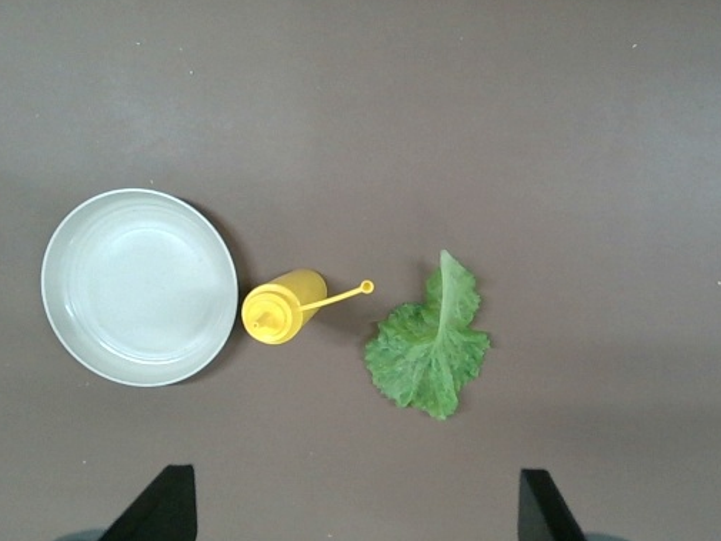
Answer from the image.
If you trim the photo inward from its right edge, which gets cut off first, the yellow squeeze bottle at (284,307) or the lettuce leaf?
the lettuce leaf

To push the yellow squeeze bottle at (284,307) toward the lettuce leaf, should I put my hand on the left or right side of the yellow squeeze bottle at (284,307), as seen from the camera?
left

